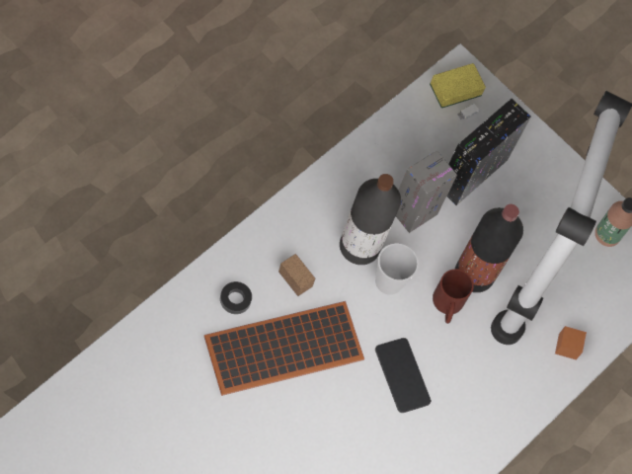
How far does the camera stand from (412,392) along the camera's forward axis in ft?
10.426

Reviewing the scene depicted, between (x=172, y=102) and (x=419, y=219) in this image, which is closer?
(x=419, y=219)

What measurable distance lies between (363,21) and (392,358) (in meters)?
1.359

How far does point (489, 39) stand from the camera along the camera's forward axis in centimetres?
430.6

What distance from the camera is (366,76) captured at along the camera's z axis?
4.206m

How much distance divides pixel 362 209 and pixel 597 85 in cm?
143.7

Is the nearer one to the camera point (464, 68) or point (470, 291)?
point (470, 291)

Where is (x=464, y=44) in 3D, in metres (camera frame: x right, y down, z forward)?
(0.403, -0.521, 4.289)

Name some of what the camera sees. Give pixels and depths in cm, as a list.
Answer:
- cup (395, 268): 327.7 cm
- phone (403, 375): 319.0 cm

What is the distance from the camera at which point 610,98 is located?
117.24 inches

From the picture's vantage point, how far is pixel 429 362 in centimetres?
321.8

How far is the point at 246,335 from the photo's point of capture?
3170mm

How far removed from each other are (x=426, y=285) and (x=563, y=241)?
0.485 m

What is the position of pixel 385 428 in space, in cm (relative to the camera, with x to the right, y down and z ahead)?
(13.9, 38.1, 314.8)

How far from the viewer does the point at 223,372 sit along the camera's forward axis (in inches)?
123.29

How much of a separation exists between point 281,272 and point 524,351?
52.7 centimetres

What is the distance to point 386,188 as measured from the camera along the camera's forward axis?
3.019 metres

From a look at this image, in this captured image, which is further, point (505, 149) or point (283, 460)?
point (505, 149)
